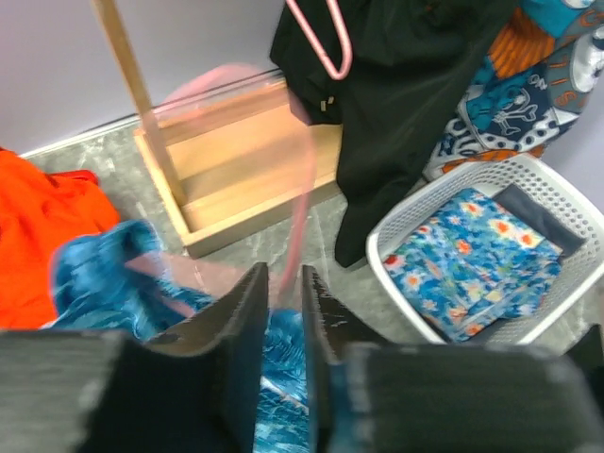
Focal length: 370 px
1. Estimate the straight-line distance from the gripper tips to the black garment at pixel 420,49. I need it in metres. Number only.
0.364
